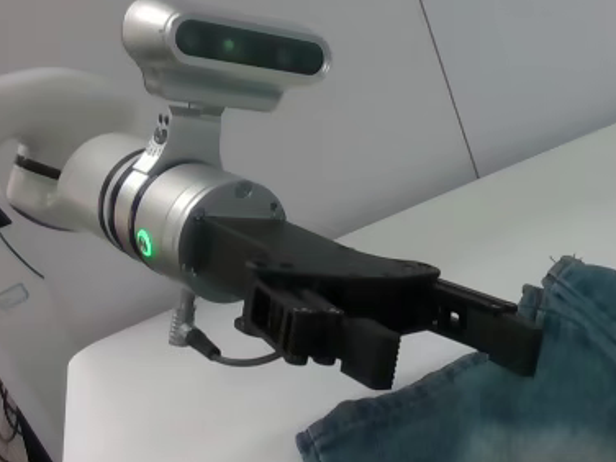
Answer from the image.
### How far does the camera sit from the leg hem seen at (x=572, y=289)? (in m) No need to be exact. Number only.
0.57

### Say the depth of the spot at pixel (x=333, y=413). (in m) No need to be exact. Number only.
0.58

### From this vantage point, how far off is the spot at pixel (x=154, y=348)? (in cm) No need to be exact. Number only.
81

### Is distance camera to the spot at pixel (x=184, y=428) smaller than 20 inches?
No.

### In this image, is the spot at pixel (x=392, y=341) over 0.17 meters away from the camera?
Yes.

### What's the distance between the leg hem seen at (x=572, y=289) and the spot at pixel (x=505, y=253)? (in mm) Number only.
164

